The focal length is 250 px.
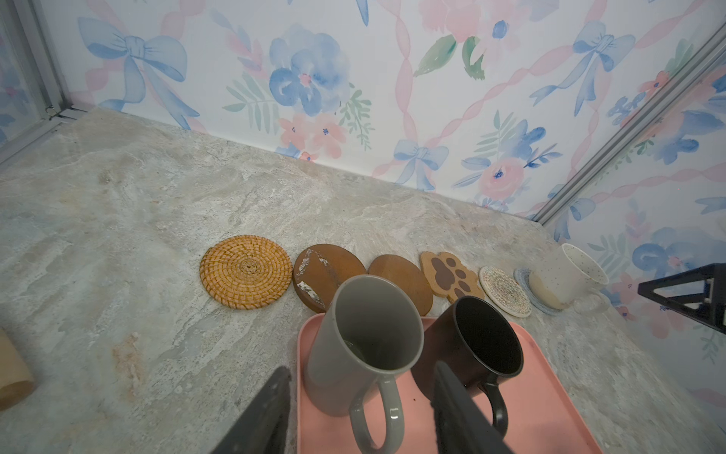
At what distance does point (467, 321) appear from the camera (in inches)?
11.96

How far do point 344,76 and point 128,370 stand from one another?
0.51 m

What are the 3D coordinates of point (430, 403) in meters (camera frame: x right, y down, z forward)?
(0.084, 0.183, 0.292)

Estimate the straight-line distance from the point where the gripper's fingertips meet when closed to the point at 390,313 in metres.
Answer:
0.16

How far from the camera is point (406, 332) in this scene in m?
0.23

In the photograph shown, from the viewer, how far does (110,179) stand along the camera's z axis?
34.2cm

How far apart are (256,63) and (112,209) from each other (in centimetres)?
31.6

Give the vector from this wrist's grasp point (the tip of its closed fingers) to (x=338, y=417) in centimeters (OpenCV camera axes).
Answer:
(-1.8, 11.9, 15.6)

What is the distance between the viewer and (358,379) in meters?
0.19

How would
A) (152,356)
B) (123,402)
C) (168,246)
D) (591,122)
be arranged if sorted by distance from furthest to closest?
1. (591,122)
2. (168,246)
3. (152,356)
4. (123,402)

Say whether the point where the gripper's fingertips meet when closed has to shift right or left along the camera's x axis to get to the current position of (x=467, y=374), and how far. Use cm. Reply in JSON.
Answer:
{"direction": "right", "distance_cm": 10.9}

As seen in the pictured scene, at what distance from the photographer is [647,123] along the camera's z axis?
63.0 cm

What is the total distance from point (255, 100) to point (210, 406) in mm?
471

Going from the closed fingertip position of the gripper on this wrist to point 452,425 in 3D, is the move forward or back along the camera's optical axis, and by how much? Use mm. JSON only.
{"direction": "back", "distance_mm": 21}

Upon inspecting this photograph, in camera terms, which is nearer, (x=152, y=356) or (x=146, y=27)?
(x=152, y=356)

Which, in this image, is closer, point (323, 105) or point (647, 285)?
point (647, 285)

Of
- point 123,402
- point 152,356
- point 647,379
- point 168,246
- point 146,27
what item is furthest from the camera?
point 647,379

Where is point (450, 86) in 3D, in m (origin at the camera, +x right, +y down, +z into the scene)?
(0.196, -0.289, 0.536)

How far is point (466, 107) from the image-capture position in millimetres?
571

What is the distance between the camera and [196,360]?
0.24m

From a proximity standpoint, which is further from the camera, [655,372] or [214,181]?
[655,372]

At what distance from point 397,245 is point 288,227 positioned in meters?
0.20

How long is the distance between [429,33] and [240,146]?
1.339 feet

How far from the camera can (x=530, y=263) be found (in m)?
0.60

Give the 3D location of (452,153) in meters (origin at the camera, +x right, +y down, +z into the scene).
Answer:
(0.240, -0.188, 0.640)

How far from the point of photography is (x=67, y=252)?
0.867 feet

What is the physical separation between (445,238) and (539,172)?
0.41 metres
